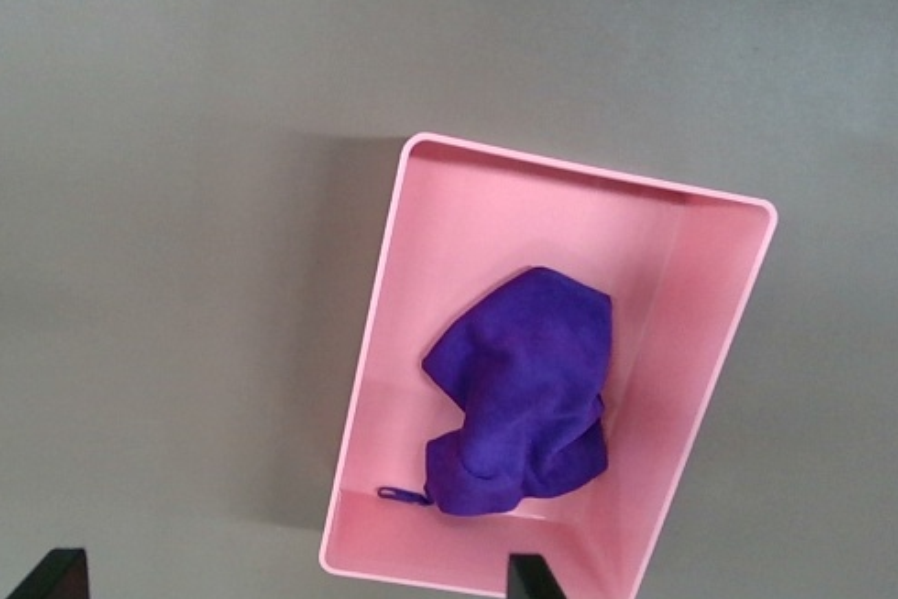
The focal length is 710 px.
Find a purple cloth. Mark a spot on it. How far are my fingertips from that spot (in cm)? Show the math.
Where the fingertips would meet: pixel (306, 568), depth ≈ 16.4 cm
Purple cloth: pixel (521, 361), depth ≈ 53.6 cm
Forward = object depth − fingertip depth = 53.6 − 16.4 = 37.2 cm
Right of the fingertips ≈ 13.8 cm
Down from the fingertips ≈ -2.1 cm
Straight-line distance = √(forward² + right² + down²) = √(37.2² + 13.8² + (-2.1)²) = 39.7 cm
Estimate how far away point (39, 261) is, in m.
0.541
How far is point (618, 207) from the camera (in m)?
0.537
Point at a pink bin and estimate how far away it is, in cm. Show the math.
Position in the image: (675, 251)
Edge pixels: (361, 348), (700, 417)
Size in the image = √((700 − 361)² + (417 − 348)²) = 346 px
Real size ≈ 25.2 cm
Distance from the camera = focal length × real size / size in the image = 710 × 25.2 / 346 = 51.7 cm
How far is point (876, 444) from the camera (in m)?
0.603
